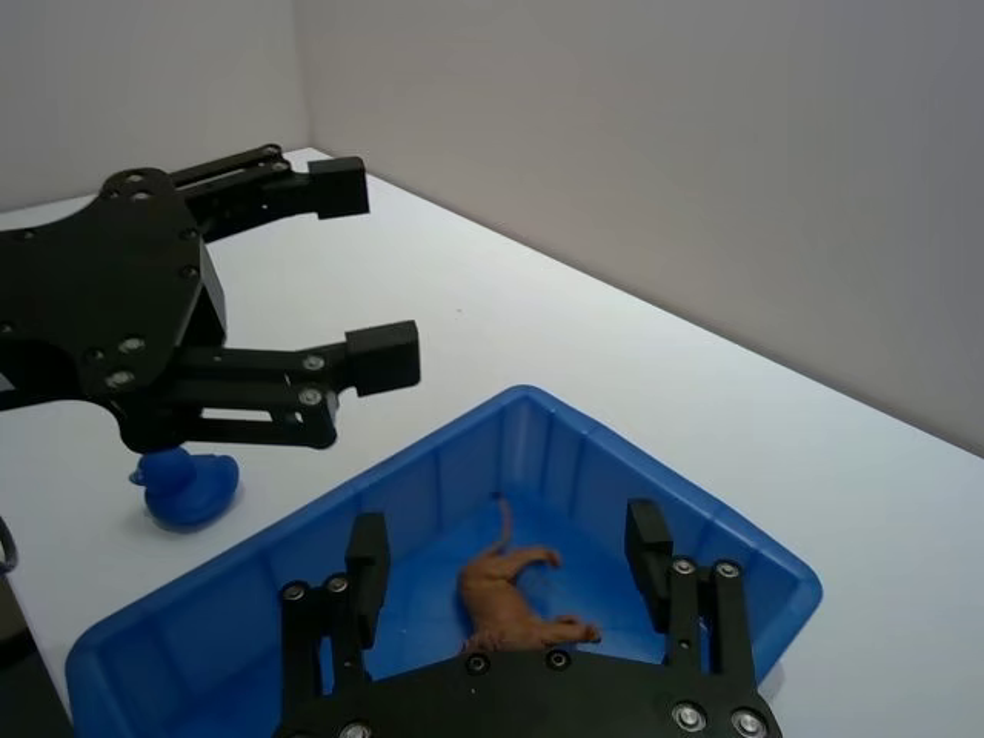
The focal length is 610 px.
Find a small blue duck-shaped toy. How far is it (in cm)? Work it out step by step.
Position in the image: (185, 488)
Edge pixels: (176, 531), (189, 453)
Size in the image = sqrt((189 - 176)^2 + (531 - 453)^2) = 79 px
Actual size ≈ 4.6 cm
Distance from the camera = focal length * actual size / size in the image = 610 * 4.6 / 79 = 35.5 cm
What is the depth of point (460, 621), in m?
0.301
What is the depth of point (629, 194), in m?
0.532
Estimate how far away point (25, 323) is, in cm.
14.1
